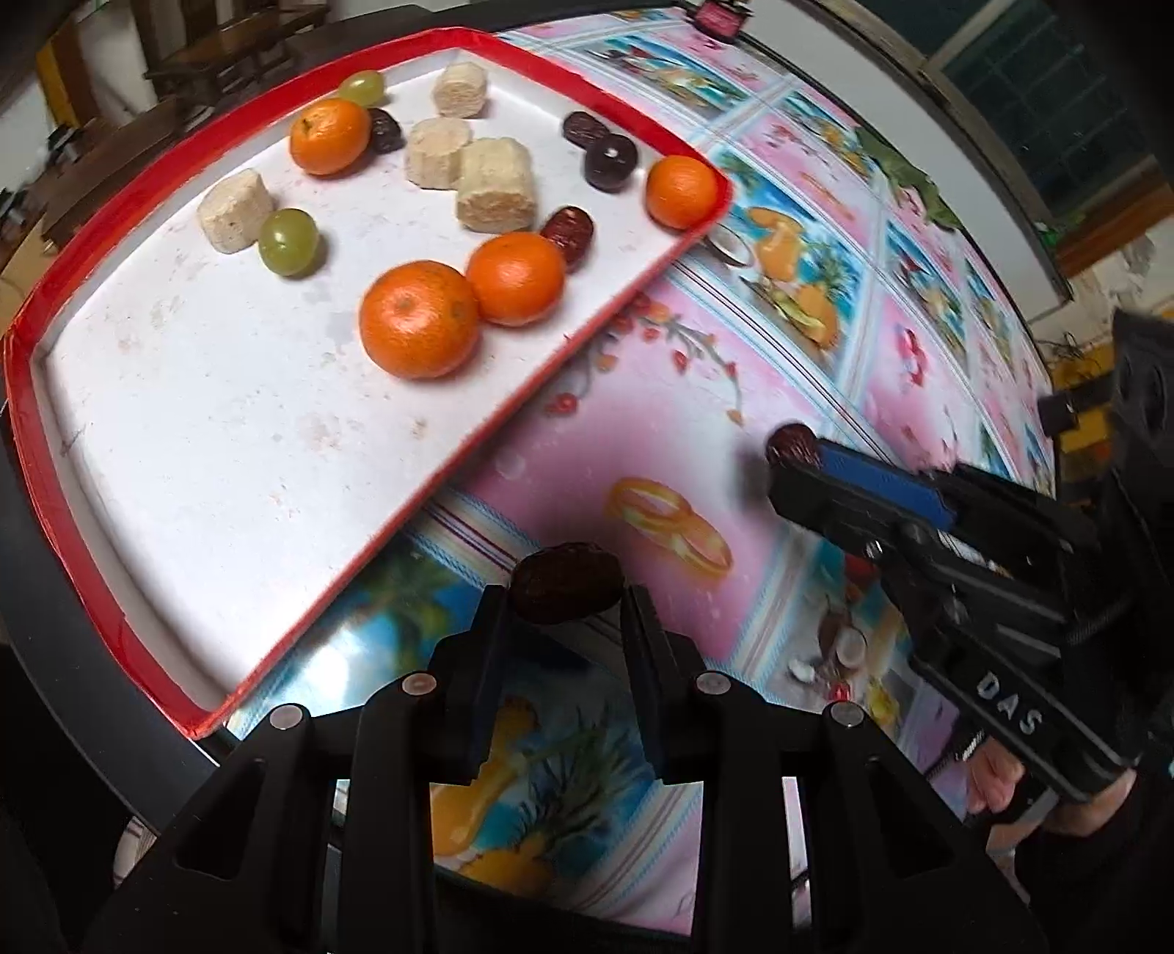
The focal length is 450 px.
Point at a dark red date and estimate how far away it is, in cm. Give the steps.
Location: (566, 584)
Edge pixels: (510, 594), (622, 571)
Size in pixels = sqrt((622 - 510)^2 + (594 - 571)^2) = 114 px
Actual size ≈ 3.1 cm
Depth = focal length * actual size / size in pixels = 450 * 3.1 / 114 = 12.2 cm
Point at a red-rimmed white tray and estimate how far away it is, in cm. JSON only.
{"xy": [184, 456], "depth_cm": 11.2}
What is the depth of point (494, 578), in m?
0.137
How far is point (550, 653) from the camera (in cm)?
13.6
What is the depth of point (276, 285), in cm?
13.2
